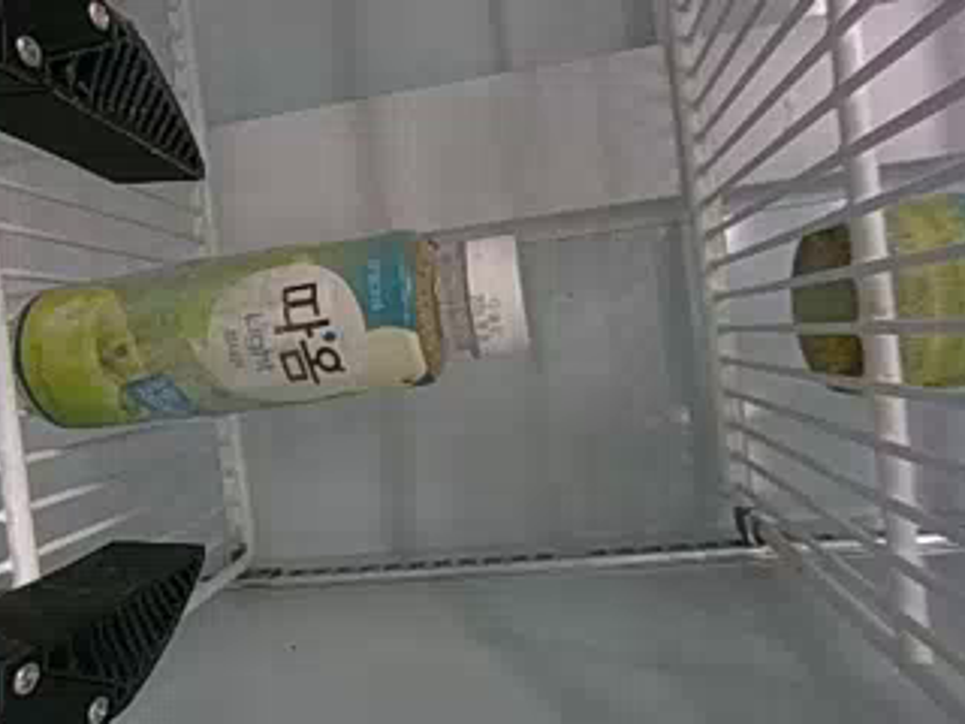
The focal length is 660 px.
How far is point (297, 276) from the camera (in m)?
0.214
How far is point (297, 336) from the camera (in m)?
0.213
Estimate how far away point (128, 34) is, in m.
0.141
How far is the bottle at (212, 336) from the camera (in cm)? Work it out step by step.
Actual size ≈ 17.8 cm
Edge pixels: (15, 363), (520, 294)
Apparent size = √((520 - 15)² + (363 - 294)²) = 510 px
Depth = focal length · actual size / apparent size = 660 · 17.8 / 510 = 23.0 cm
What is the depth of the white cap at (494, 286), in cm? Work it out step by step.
Actual size ≈ 3.7 cm
Edge pixels: (487, 238), (504, 351)
Apparent size = √((504 - 487)² + (351 - 238)²) = 114 px
Depth = focal length · actual size / apparent size = 660 · 3.7 / 114 = 21.4 cm
